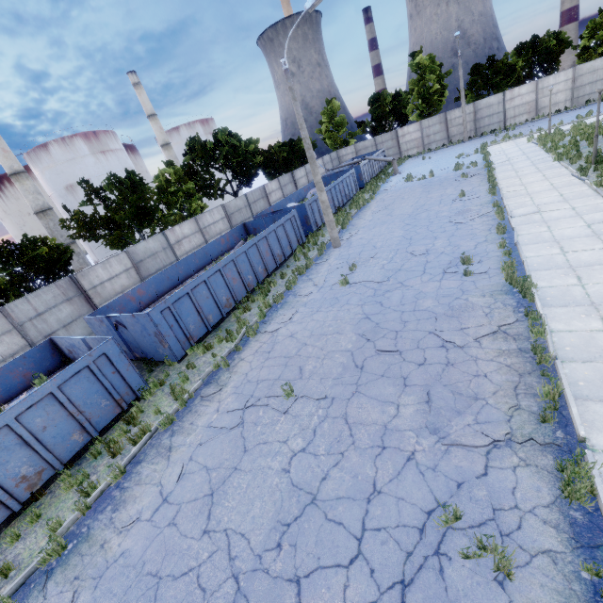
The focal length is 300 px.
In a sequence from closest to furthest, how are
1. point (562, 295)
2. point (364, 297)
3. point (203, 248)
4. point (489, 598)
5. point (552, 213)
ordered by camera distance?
point (489, 598), point (562, 295), point (364, 297), point (552, 213), point (203, 248)

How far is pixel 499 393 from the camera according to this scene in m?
5.85

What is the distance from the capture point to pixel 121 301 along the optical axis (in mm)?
13547

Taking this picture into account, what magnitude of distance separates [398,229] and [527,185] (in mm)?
6931

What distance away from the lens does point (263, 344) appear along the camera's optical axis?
34.2ft

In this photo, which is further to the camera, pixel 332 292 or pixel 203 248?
pixel 203 248

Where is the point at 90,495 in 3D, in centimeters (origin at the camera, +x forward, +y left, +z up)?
(698, 487, -448)

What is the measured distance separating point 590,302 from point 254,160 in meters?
29.7

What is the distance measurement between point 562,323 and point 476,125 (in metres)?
38.6

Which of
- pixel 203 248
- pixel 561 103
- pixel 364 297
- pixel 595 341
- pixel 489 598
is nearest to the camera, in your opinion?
pixel 489 598

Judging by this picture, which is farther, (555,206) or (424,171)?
(424,171)

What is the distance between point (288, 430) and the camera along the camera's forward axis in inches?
267

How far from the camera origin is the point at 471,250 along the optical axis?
37.1 feet

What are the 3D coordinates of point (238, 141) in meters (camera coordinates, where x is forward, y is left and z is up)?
(27.91, 5.80, 14.78)

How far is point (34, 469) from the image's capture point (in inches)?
290

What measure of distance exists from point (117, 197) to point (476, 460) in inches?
891

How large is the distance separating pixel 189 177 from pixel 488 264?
26.0 m

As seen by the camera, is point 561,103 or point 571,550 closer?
point 571,550

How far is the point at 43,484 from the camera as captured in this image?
7617mm

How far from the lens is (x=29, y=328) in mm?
12898

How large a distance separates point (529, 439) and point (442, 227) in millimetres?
11511

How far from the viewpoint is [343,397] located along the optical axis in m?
7.12

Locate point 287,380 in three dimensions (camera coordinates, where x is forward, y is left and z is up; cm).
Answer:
(832, 38, -217)
